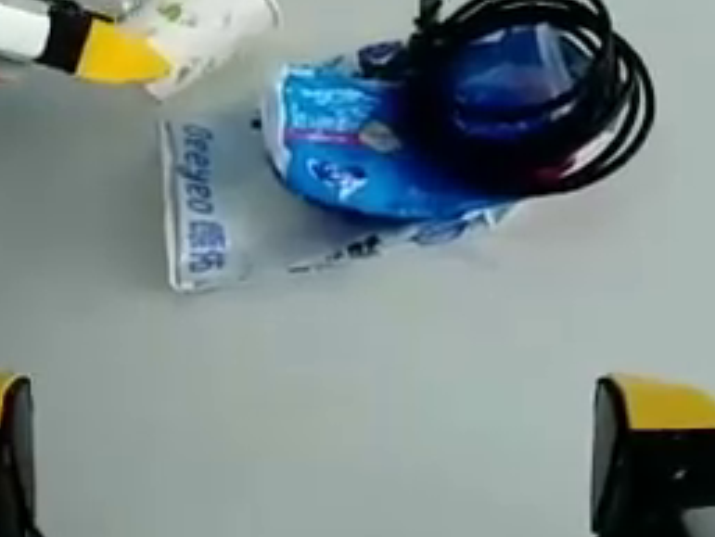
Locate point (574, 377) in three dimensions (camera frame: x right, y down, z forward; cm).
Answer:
(7.4, 4.0, 19.2)

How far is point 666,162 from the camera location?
0.23m

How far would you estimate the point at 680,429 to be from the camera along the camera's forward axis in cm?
9.1

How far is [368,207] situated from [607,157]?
3.73 inches

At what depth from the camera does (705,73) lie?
0.25m

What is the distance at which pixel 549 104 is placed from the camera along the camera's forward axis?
0.673 ft

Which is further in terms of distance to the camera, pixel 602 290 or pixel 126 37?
pixel 126 37

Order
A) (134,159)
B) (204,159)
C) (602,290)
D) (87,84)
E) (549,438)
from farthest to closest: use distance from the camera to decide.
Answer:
1. (87,84)
2. (134,159)
3. (204,159)
4. (602,290)
5. (549,438)

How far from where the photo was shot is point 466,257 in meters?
0.23

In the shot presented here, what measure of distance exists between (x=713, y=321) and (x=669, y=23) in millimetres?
176

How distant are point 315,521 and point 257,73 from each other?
248 millimetres

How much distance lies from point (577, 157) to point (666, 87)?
8.7cm

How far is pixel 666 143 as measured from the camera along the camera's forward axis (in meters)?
0.23

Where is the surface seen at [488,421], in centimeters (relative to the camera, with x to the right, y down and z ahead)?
(4.4, 5.3, 19.2)

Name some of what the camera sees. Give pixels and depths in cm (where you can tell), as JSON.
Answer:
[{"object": "coiled black cable", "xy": [535, 73]}, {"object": "blue packet", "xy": [351, 154], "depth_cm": 23.1}]

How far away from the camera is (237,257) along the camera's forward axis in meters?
0.24

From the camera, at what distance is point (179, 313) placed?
0.24 meters

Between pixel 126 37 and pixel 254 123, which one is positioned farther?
pixel 254 123
